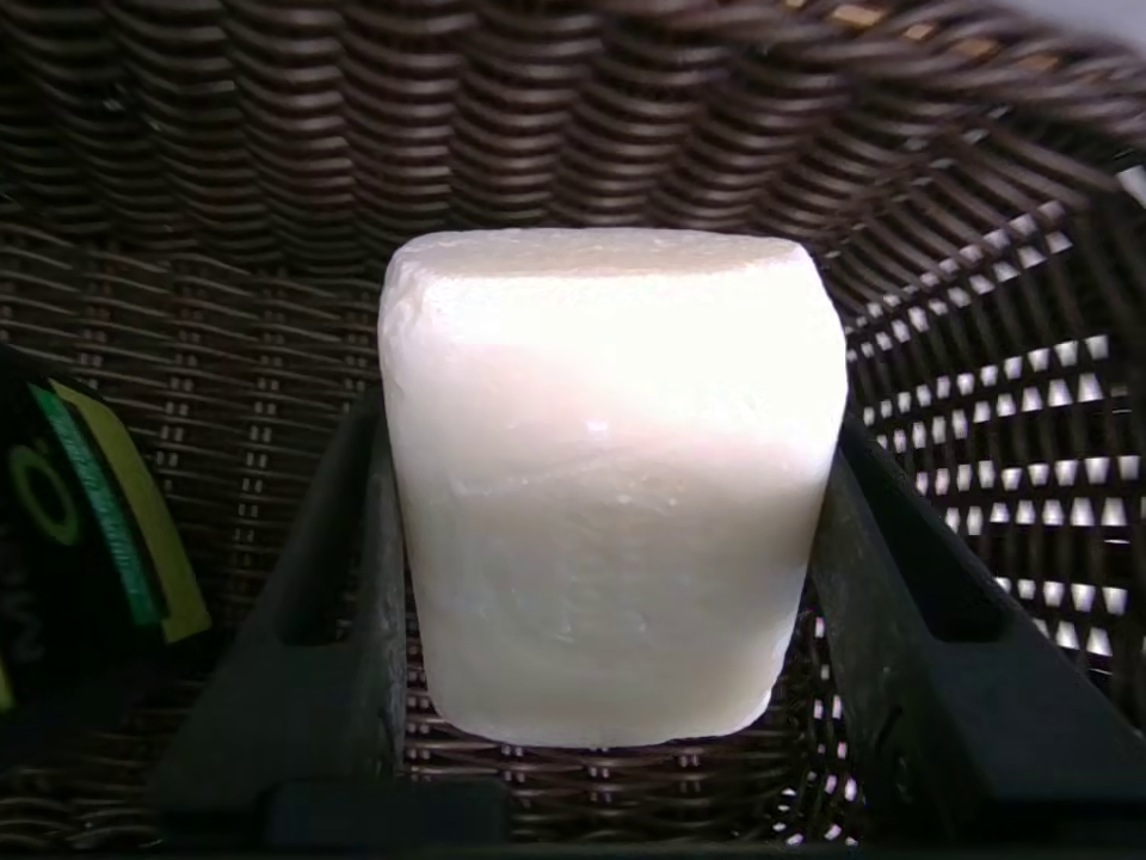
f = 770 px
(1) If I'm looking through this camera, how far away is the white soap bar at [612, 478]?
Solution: I'd say 0.109 m.
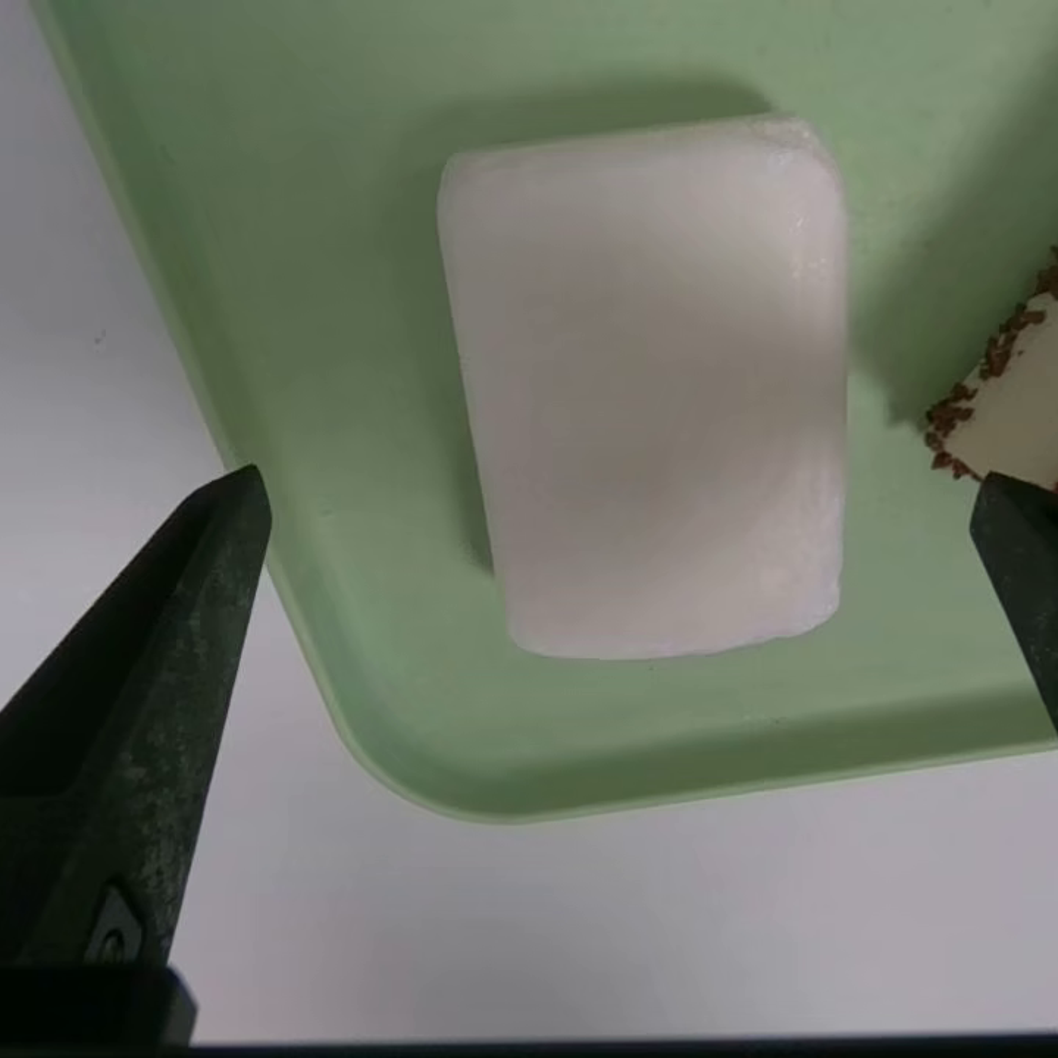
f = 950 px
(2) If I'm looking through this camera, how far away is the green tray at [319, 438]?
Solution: I'd say 0.179 m.
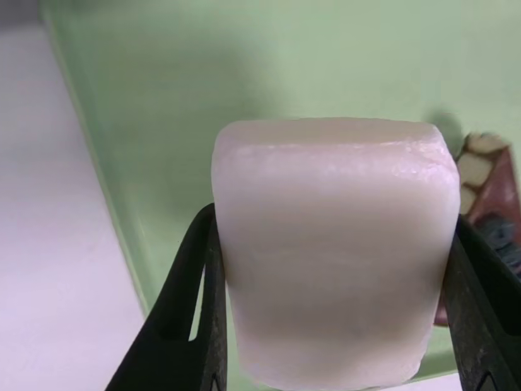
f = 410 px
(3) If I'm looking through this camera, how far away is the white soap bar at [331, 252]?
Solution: I'd say 0.111 m.
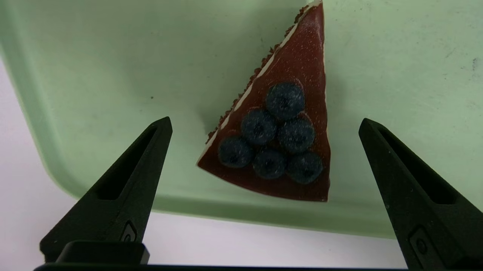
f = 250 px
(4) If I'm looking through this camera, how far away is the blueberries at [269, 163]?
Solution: I'd say 0.110 m.
